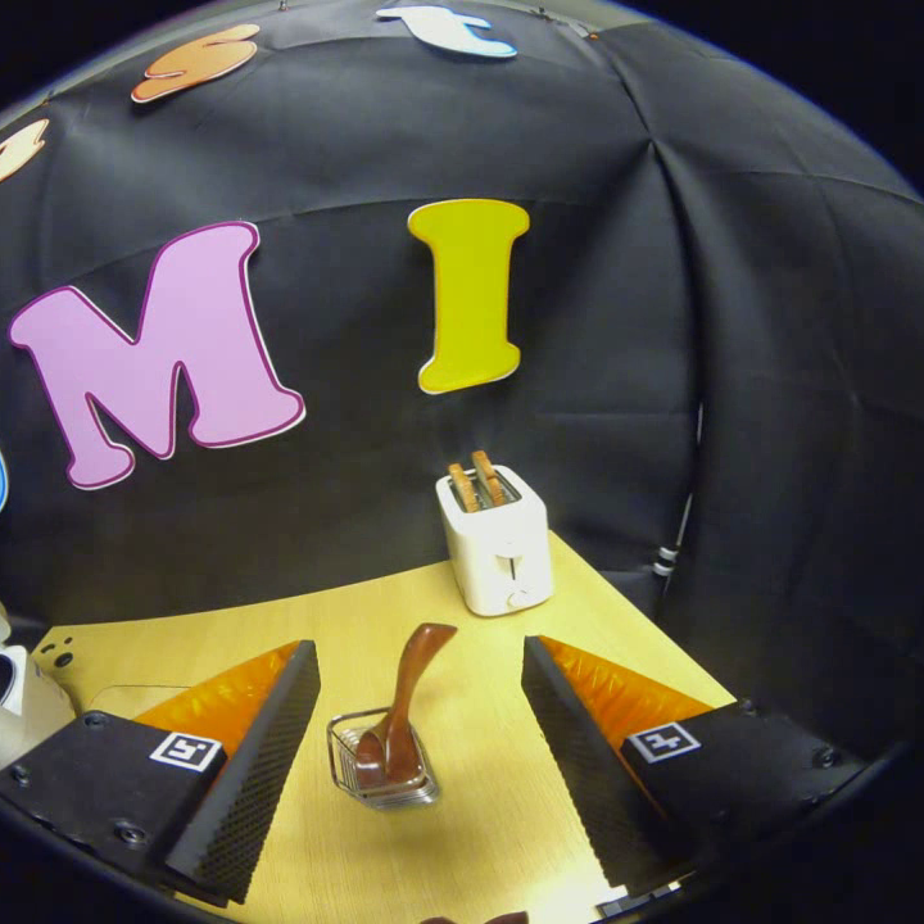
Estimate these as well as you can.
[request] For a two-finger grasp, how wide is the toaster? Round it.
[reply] 13 cm
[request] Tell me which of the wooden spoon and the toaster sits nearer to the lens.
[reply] The wooden spoon.
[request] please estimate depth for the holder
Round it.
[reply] The depth is 27 cm.
